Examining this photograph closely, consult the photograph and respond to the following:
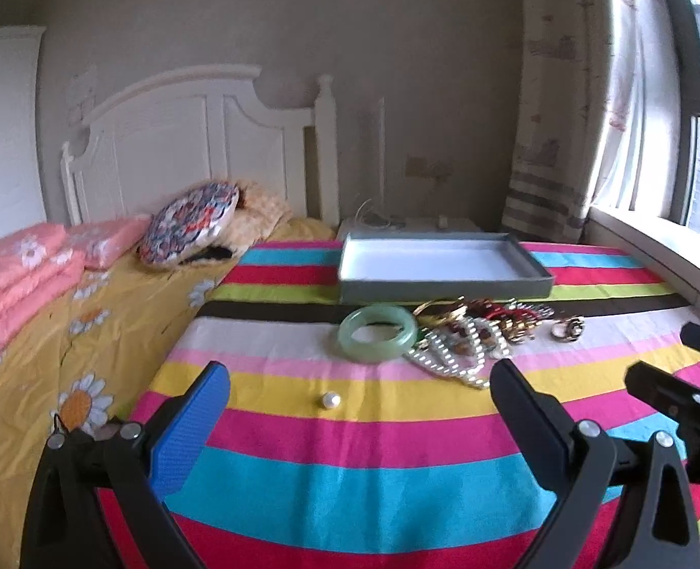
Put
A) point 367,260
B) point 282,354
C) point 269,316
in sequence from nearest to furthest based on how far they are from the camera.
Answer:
point 282,354 → point 269,316 → point 367,260

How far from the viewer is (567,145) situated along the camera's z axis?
2.258ft

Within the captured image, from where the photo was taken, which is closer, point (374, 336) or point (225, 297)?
point (374, 336)

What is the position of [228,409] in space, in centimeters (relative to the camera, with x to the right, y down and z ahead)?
(-11.1, 11.3, 25.4)

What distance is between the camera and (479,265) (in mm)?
476

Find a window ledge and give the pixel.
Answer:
(678, 255)

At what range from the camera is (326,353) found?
12.63 inches

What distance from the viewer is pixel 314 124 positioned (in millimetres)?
1024

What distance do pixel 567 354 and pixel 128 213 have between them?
169.1cm

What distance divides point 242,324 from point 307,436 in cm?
18.4

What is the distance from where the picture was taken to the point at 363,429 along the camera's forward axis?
23.6 centimetres

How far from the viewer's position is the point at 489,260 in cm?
48.8

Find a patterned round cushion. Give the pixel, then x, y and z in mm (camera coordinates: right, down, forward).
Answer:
[191, 226], at (-449, -161, 797)

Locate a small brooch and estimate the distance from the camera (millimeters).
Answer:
(569, 327), 292 millimeters

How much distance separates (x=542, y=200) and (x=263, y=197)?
0.934m

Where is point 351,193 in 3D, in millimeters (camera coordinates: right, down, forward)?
(4, -343, 1155)

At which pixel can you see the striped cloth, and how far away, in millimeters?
(361, 490), 188 millimeters

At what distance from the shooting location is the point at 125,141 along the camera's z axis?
1.059 meters

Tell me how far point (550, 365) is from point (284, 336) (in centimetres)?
29.6

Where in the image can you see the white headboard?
(183, 144)

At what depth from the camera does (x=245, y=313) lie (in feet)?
1.281

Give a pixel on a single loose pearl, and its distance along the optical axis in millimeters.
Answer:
[329,399], 254 millimeters

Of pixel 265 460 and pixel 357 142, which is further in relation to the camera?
pixel 357 142
